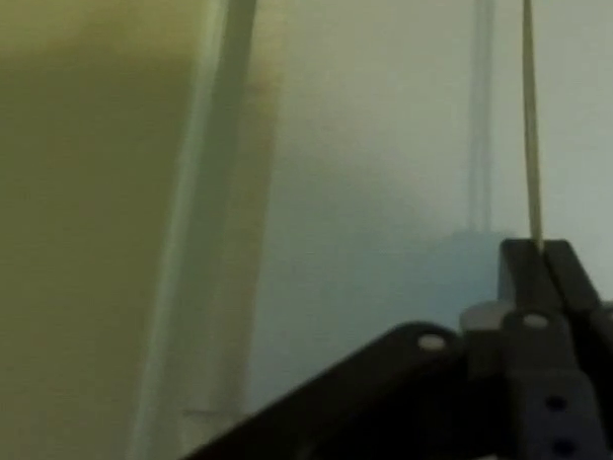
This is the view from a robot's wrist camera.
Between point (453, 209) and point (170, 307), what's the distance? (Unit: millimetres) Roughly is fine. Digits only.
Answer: 81
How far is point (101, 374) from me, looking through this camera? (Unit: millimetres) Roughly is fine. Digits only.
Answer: 203
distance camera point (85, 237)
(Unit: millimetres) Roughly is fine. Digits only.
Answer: 217
